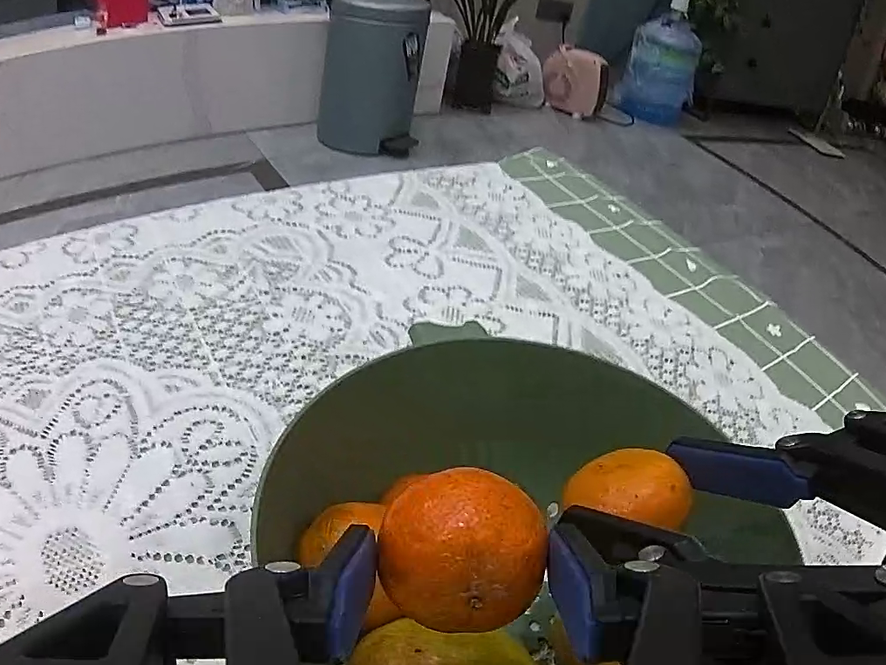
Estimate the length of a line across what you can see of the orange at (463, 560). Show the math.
Physical size: about 3.8 cm
Endpoints: (463, 468), (463, 631)
Size in pixels = 631 - 468 = 163 px
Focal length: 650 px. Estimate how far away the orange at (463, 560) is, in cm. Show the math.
Depth = focal length * physical size / size in pixels = 650 * 3.8 / 163 = 15.2 cm
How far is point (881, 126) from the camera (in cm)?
361.7
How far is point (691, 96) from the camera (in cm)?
226.1
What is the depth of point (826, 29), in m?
2.572
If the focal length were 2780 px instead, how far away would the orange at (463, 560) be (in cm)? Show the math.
Depth = focal length * physical size / size in pixels = 2780 * 3.8 / 163 = 64.8 cm
